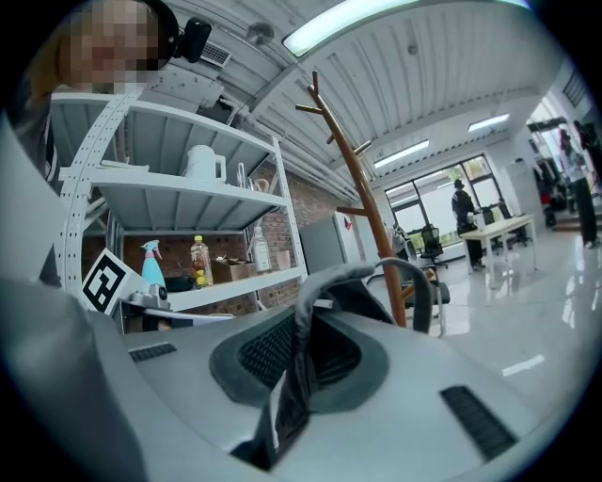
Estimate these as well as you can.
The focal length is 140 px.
Guess how far point (299, 193) is from the lens. Report lengths in feet. Return JSON. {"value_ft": 7.7}
Guess how far point (291, 289) is from the lens. Report lengths in feet. Return JSON. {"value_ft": 5.1}
Guess how far point (303, 178) is from the lens. Report lengths in feet. Return JSON. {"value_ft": 8.6}
Guess how far point (354, 161) is from the lens. Report lengths in feet. Return JSON. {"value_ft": 1.1}
Guess how far point (332, 205) is from the lens. Report lengths in feet. Return JSON. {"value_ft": 11.0}
Guess how far point (319, 172) is from the lens. Report lengths in feet. Return JSON. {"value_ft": 8.3}
Please report the distance between the lens and point (300, 349). Report lengths in feet. Return JSON. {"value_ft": 0.3}
